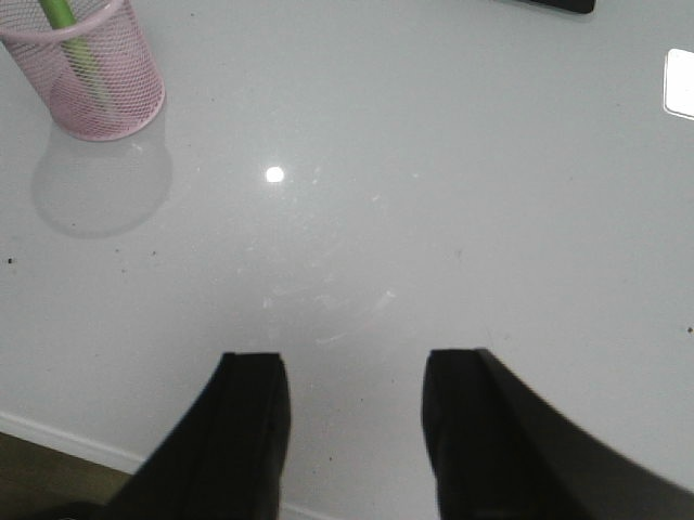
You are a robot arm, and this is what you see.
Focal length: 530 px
Which sits closer to the camera, point (385, 455) or point (401, 148), in this frame? Reply in plain English. Answer: It's point (385, 455).
In this picture, how far from the camera is point (146, 447)? Reply in plain English. Answer: It's about 11.6in away.
Give the depth of point (66, 289) relative to the camera. Reply in plain English. Answer: The depth is 13.1in.
